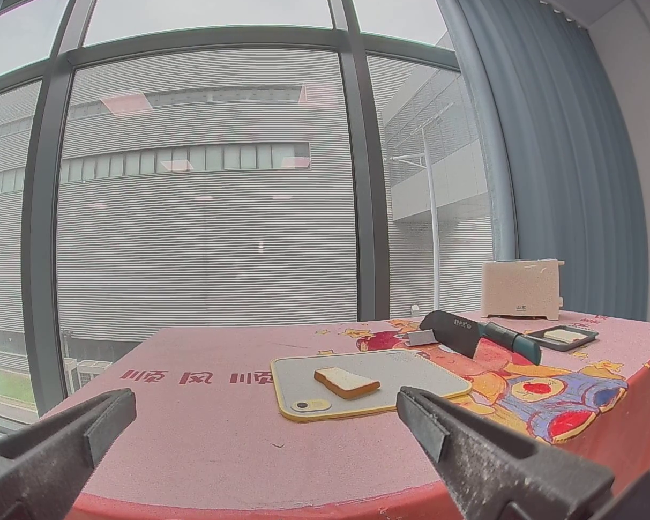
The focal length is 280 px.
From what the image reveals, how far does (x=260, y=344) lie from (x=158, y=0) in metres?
1.745

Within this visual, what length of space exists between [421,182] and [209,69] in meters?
1.078

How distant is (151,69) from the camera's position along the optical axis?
98.7 centimetres

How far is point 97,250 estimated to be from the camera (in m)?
0.945

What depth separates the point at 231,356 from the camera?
48.1cm

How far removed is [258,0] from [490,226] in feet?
5.272

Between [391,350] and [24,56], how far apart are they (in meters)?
2.117

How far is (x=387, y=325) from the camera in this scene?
76.2 centimetres

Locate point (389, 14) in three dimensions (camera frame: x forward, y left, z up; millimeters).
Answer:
(1241, -418, 1292)

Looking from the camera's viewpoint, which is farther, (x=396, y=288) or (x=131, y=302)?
(x=396, y=288)

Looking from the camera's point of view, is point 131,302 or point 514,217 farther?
point 514,217

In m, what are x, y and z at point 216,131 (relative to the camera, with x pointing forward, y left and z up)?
(1.065, 0.438, 0.549)

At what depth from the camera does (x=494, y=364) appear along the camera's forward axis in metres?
0.434

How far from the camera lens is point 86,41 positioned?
2.947ft

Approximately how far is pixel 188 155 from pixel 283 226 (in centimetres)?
50.0

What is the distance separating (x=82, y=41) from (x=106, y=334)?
1.563 m

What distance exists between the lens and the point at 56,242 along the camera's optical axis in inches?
35.30

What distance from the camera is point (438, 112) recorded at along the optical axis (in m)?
1.281

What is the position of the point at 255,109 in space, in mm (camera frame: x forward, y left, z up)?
(1105, 274, 651)

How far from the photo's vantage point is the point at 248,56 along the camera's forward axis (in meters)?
1.096

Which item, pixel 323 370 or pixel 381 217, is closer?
pixel 323 370
